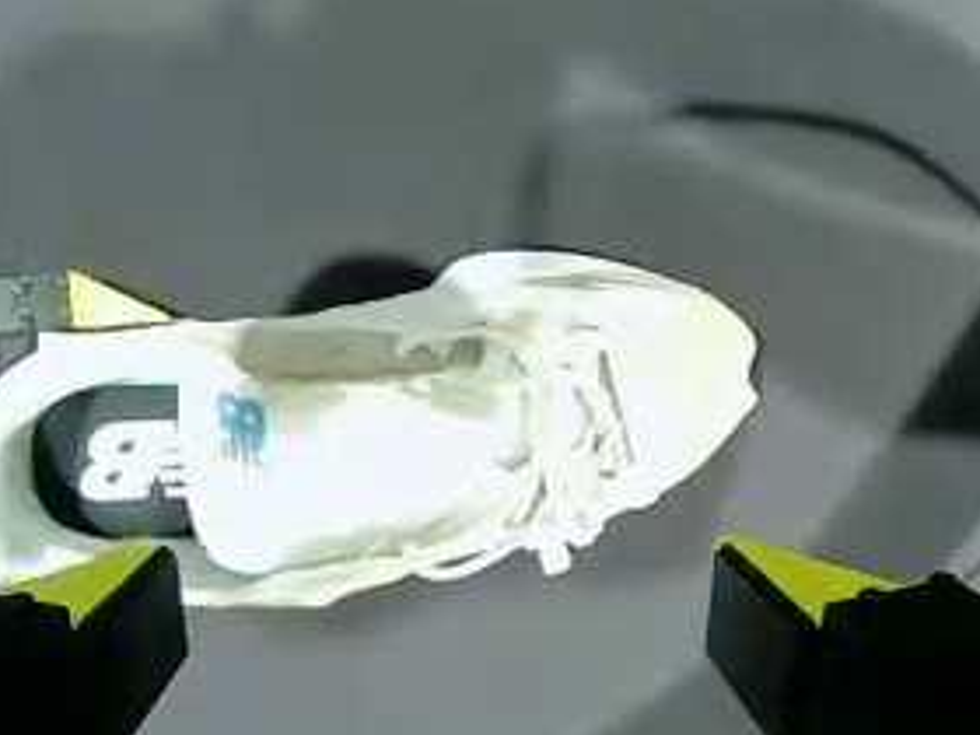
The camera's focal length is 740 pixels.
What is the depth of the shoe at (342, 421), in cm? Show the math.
Actual span ≈ 8.1 cm
Edge pixels: (328, 313), (365, 587)
Apparent span = √((365 - 328)² + (587 - 313)²) = 276 px
Depth = focal length × actual span / apparent span = 740 × 8.1 / 276 = 21.7 cm
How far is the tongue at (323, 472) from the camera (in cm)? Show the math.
Actual span ≈ 9.4 cm
Edge pixels: (187, 475), (509, 469)
Apparent span = √((509 - 187)² + (475 - 469)²) = 322 px
Depth = focal length × actual span / apparent span = 740 × 9.4 / 322 = 21.6 cm
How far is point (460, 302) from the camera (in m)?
0.237
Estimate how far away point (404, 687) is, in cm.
29.9
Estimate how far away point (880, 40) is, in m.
0.327
